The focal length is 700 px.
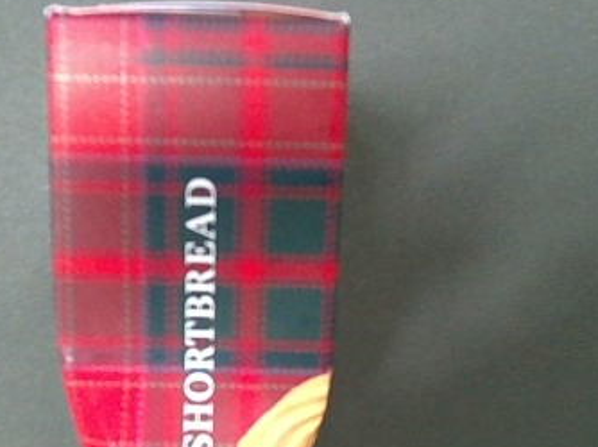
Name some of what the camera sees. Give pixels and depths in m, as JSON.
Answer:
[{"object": "red cookie box", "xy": [201, 306], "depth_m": 0.095}]

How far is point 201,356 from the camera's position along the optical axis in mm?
95

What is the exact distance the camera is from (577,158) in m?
0.20

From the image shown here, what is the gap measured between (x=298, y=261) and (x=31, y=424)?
14.2 centimetres

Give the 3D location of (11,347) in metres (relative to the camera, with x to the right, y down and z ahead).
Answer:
(-0.085, 0.037, 0.199)

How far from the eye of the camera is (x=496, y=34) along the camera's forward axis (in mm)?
195

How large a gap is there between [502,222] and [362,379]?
60mm

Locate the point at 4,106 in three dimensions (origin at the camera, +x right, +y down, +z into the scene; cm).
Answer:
(-8.3, -3.3, 19.5)

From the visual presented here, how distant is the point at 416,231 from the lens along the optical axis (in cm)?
19.8

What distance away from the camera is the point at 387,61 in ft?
0.64

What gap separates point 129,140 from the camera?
0.305ft

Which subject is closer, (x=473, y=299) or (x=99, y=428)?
(x=99, y=428)

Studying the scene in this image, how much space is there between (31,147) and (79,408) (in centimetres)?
12.0

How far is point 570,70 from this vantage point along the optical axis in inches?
7.71

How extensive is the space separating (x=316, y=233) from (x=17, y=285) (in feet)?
0.44

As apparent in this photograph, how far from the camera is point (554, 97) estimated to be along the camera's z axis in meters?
0.20

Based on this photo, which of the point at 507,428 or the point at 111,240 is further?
the point at 507,428
